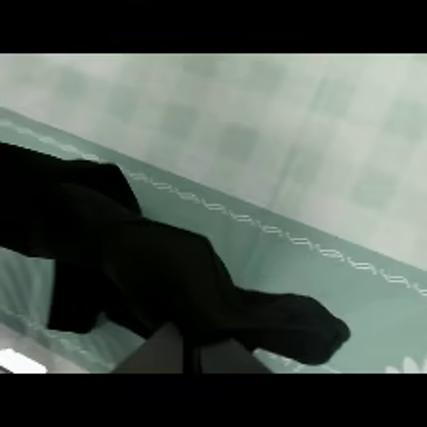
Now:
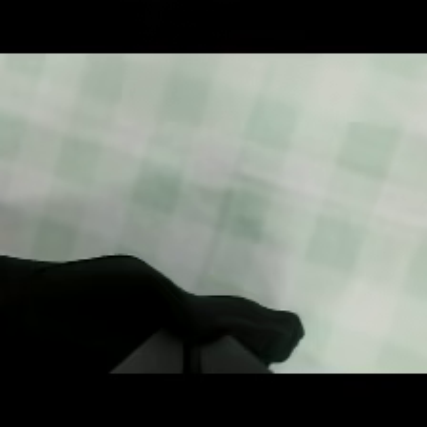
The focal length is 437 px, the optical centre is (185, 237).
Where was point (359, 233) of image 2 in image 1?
out of view
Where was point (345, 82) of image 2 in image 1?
out of view
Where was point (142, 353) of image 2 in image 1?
on the gripper
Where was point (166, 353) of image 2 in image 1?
on the gripper
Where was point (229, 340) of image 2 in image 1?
on the gripper
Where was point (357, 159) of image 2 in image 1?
out of view
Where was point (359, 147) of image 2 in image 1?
out of view
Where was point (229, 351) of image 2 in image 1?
on the gripper
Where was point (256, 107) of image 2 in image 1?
out of view
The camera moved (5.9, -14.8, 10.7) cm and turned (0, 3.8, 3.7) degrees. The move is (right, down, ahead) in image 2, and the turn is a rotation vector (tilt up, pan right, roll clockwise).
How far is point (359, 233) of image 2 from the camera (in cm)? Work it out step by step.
Match in image 1: out of view, so can't triangulate
Depth ≈ 34.7 cm
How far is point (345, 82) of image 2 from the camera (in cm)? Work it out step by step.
Match in image 1: out of view, so can't triangulate
Depth ≈ 34.6 cm
